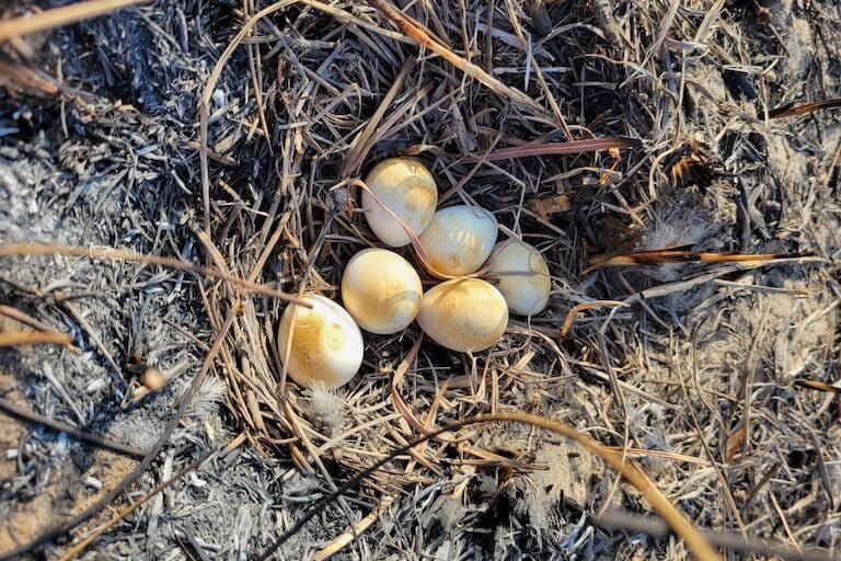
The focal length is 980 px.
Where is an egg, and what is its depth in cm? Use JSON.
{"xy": [320, 343], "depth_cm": 36.1}
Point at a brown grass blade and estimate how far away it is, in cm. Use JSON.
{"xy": [678, 259], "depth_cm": 39.2}
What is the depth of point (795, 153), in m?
0.42
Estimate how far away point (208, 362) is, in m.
0.34
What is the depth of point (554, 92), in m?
0.39
